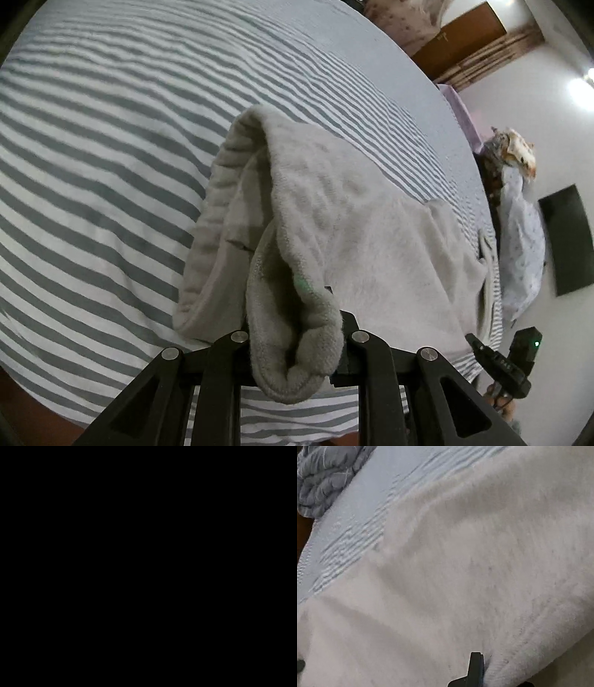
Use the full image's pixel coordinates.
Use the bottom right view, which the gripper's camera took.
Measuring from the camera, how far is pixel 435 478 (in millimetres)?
301

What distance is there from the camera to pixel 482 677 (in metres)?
0.095

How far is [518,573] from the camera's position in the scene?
0.450ft

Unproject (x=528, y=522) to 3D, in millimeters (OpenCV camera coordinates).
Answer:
(53, -30, 149)

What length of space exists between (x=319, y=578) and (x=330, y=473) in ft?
2.088

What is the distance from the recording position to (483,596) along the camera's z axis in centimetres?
15.0

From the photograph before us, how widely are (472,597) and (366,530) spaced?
0.313 metres

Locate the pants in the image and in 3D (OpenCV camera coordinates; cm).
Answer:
[492,554], at (3.1, -0.8, 15.7)

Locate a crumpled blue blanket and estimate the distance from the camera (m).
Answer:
(337, 454), 0.871 m

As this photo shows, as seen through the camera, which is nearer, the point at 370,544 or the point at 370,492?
the point at 370,544

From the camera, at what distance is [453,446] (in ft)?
1.054

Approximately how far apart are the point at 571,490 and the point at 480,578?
3.33 inches

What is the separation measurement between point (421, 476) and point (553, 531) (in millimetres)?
261

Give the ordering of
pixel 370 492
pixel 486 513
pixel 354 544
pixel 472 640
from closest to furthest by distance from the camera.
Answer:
pixel 472 640
pixel 486 513
pixel 354 544
pixel 370 492

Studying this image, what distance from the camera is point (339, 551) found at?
1.640ft

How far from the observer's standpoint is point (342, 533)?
543 mm

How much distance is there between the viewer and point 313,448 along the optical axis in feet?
2.851

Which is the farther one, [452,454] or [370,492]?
[370,492]

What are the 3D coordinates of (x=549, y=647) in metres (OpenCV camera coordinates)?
(0.044, 0.034, 0.092)
